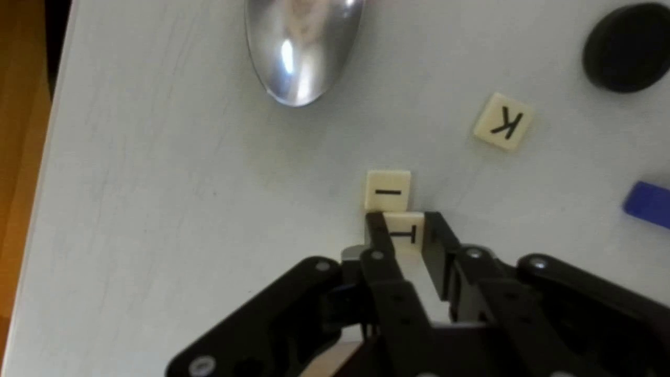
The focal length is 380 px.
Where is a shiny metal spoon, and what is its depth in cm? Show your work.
Pixel: (301, 30)
Opposite edges: (249, 53), (349, 53)
Apparent size = 349 - 249 = 100 px
Physical size ~ 3.3 cm
Depth = focal length * physical size / apparent size = 380 * 3.3 / 100 = 12.5 cm
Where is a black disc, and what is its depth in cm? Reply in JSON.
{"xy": [626, 50], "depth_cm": 14.1}
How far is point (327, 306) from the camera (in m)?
0.118
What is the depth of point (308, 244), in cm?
17.9
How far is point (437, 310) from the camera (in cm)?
19.3
